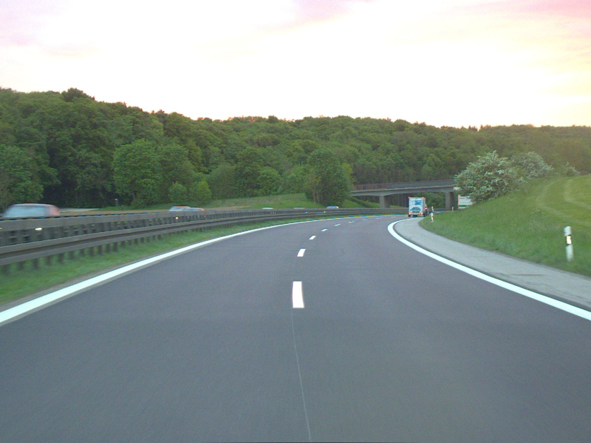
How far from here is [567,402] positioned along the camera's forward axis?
9.88 metres

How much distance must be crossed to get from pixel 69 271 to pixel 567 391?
15.6 meters

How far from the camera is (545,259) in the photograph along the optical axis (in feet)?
109

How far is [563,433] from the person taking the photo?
853cm

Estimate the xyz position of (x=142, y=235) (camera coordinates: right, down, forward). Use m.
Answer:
(-4.38, 0.40, 36.33)

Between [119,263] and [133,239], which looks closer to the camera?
[119,263]

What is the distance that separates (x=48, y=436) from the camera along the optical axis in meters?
8.18

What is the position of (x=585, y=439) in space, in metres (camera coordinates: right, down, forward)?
(1.90, 1.41, 8.27)

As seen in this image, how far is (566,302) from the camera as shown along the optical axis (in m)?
19.7

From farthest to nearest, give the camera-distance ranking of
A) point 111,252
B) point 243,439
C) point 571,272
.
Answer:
point 111,252, point 571,272, point 243,439

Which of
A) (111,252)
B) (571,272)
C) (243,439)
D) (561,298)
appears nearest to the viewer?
(243,439)

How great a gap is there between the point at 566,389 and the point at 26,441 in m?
4.69

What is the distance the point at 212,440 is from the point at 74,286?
14.6m

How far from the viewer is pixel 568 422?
29.5 feet

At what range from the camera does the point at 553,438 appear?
837 cm

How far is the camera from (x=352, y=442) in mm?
8104

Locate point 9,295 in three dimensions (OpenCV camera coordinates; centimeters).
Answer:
(-426, 110, 1887)

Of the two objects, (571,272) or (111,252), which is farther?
(111,252)

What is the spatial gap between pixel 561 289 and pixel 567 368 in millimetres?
11177

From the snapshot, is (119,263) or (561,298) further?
(119,263)

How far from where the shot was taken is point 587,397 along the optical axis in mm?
10144

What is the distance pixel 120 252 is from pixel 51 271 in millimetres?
10028

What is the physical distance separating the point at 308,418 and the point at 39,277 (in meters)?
14.3
